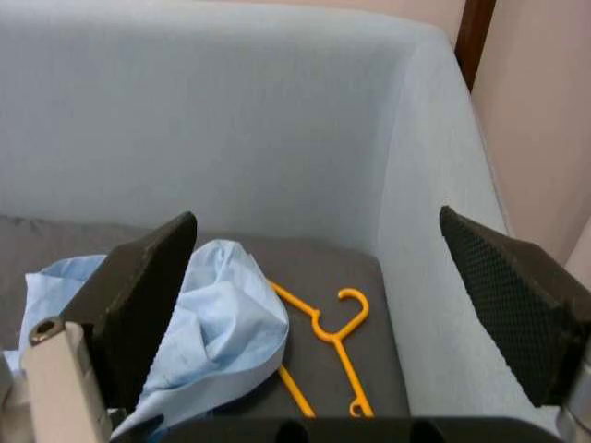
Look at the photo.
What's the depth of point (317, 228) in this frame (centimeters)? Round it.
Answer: about 71cm
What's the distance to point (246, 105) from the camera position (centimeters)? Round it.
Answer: about 62cm
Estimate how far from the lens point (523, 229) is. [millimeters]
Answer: about 826mm
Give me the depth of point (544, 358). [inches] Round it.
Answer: about 3in
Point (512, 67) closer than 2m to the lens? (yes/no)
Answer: yes
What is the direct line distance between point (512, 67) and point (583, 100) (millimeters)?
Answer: about 179mm
